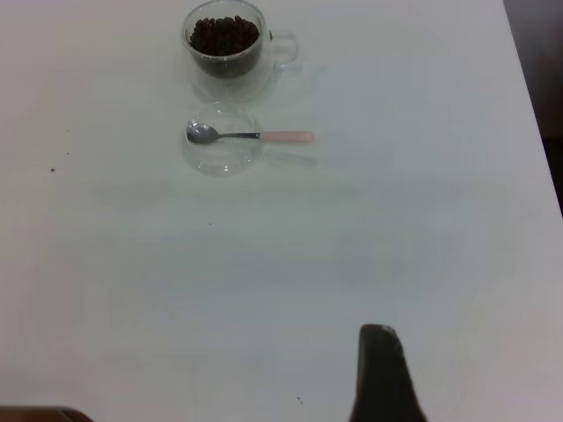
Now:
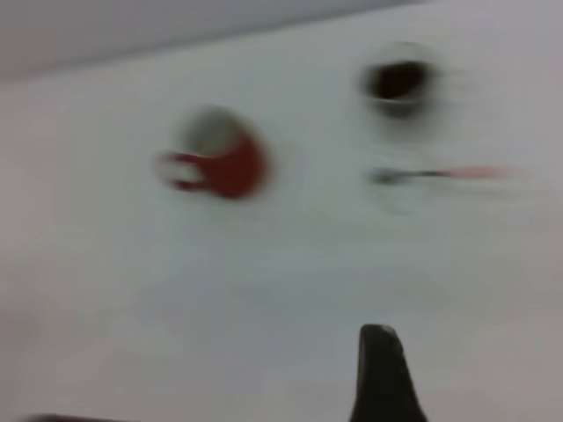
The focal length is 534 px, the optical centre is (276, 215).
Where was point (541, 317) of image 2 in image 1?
[335, 278]
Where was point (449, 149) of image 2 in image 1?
[266, 114]
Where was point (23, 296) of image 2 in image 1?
out of view
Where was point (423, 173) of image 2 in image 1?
[241, 136]
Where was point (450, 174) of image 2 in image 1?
[266, 139]
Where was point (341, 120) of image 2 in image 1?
[162, 72]
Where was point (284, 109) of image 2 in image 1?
[99, 52]
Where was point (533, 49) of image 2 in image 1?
[349, 26]
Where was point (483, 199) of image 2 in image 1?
[294, 165]
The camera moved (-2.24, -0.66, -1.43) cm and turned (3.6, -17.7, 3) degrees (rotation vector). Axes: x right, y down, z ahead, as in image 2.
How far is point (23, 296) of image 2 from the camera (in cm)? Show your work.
In image 1: out of view, so can't triangulate
Estimated depth ≈ 70.7 cm
